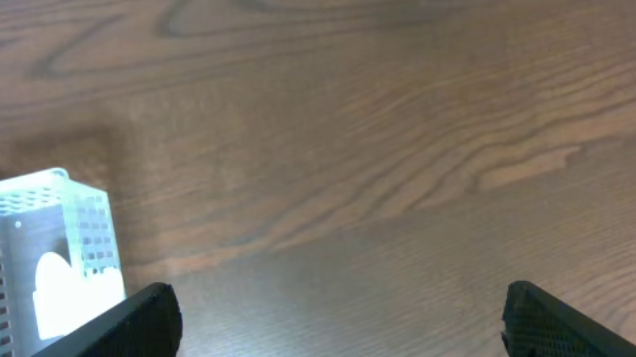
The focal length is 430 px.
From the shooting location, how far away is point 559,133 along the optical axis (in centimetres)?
44.4

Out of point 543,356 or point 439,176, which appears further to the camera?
point 439,176

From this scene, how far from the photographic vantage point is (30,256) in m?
0.43

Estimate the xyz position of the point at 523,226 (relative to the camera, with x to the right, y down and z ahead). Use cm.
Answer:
(21.2, 4.9, 43.2)

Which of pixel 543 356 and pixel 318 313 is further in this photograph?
pixel 318 313

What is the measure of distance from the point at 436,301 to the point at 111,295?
0.32 metres

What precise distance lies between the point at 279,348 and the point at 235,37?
32.5 centimetres

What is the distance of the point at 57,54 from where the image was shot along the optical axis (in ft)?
1.51

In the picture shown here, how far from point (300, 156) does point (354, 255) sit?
0.11 meters

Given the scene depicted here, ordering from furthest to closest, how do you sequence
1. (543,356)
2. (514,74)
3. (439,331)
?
(514,74) → (439,331) → (543,356)

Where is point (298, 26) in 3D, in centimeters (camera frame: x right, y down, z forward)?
(-2.0, -16.6, 46.0)

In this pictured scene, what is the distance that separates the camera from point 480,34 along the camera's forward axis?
1.500 ft

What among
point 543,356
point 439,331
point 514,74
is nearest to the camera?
point 543,356

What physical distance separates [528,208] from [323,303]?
0.23m

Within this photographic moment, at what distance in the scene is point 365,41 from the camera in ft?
1.50

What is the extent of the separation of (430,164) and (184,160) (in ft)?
0.83

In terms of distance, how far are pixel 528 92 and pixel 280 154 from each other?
0.28 metres

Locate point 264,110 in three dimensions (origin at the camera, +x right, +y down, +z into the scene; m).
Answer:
(-0.055, -0.072, 0.450)

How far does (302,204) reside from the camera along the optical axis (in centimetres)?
43.8

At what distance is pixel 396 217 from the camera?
17.15 inches

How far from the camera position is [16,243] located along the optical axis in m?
0.43

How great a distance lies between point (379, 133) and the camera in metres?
0.45

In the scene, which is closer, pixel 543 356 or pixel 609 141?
pixel 543 356
